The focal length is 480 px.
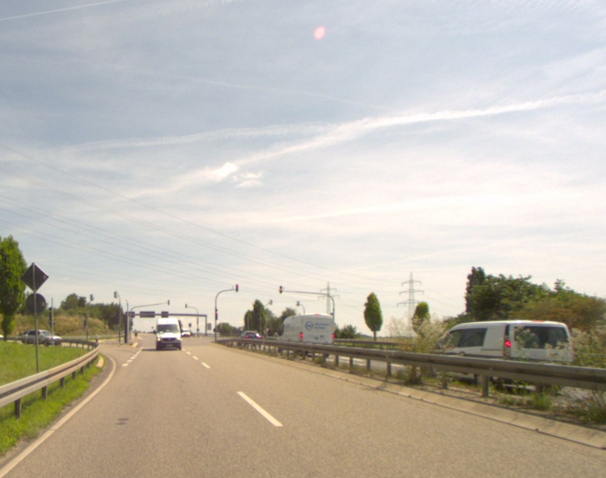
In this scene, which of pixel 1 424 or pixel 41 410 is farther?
pixel 41 410

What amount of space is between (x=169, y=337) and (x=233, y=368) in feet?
57.5

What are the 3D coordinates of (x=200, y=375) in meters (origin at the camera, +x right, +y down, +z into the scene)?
(-3.48, 4.62, 15.91)

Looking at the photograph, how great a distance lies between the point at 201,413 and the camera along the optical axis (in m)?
8.89

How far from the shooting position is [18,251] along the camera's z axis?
31.4 metres

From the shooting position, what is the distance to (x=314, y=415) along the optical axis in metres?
8.94

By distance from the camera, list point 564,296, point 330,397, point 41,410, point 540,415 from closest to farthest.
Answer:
point 41,410 → point 540,415 → point 330,397 → point 564,296

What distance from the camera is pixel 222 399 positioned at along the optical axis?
34.8ft

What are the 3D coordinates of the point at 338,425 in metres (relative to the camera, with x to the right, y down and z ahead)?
(0.56, 3.09, 8.11)

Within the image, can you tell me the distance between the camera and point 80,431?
7018 mm

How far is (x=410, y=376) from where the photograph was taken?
12.4 meters

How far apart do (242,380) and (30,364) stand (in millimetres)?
10856

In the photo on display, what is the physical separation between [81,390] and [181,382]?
3.58m

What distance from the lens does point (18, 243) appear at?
31662mm

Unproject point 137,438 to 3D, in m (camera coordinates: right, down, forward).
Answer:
(-2.46, 2.99, 6.64)

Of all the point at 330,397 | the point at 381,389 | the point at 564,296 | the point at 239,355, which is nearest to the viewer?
the point at 330,397

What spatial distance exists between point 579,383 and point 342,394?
524 centimetres

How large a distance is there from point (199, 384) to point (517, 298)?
2788 centimetres

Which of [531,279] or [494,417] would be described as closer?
[494,417]

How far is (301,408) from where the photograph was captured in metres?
9.56

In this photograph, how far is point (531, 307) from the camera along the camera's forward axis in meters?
32.9

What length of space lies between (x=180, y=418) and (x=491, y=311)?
31.6 meters

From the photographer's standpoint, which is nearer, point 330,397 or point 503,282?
point 330,397
